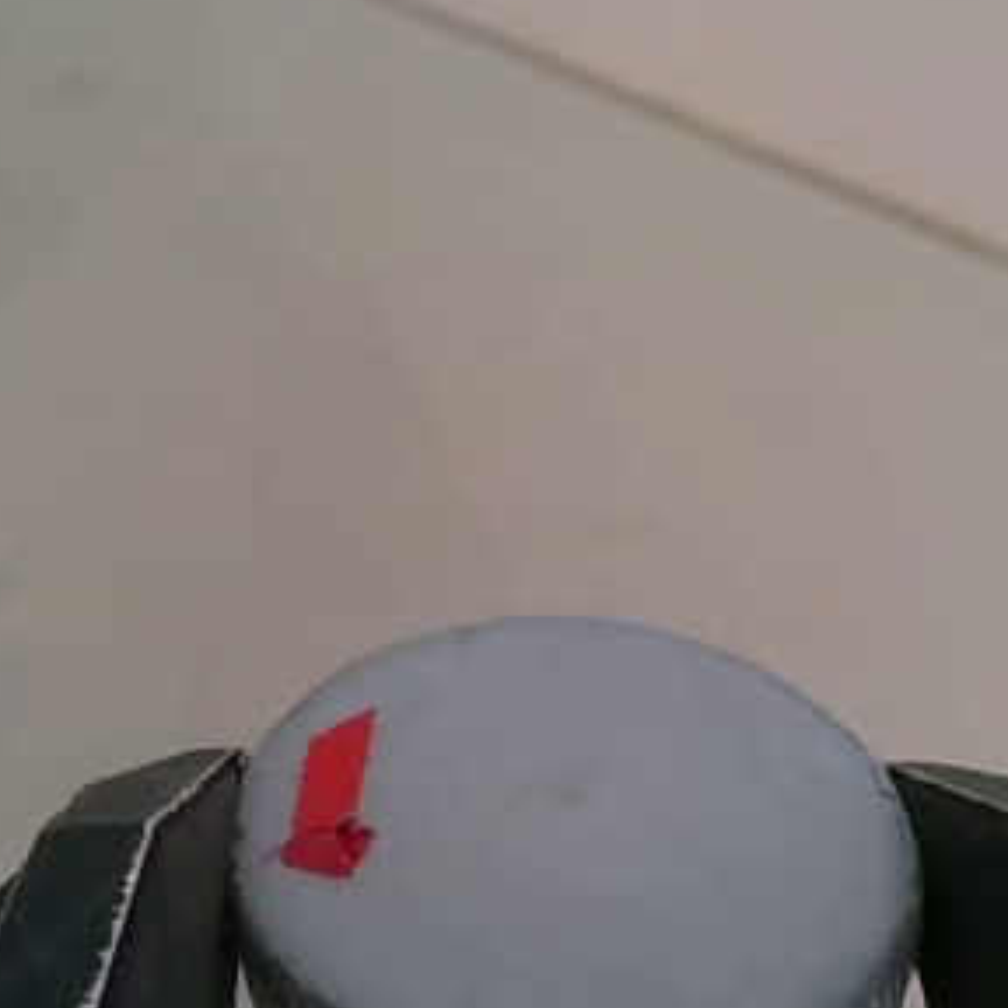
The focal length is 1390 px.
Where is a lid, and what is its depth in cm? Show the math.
Position in the image: (575, 880)
Edges: (236, 901), (918, 901)
Apparent span = 918 - 236 = 682 px
True span ~ 4.3 cm
Depth = focal length * true span / apparent span = 1390 * 4.3 / 682 = 8.8 cm
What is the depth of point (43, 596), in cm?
16.8
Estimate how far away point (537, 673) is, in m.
0.103
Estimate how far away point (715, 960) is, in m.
0.082
